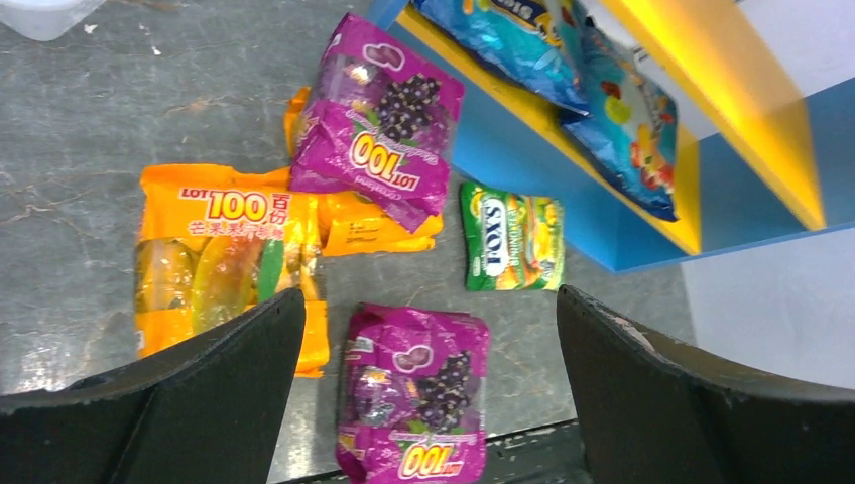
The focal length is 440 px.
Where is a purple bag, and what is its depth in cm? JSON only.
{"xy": [413, 394], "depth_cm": 38.6}
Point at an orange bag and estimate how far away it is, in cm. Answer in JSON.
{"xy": [222, 262], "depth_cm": 31.1}
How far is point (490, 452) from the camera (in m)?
0.484
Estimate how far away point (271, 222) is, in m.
0.343
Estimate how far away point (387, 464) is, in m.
0.347
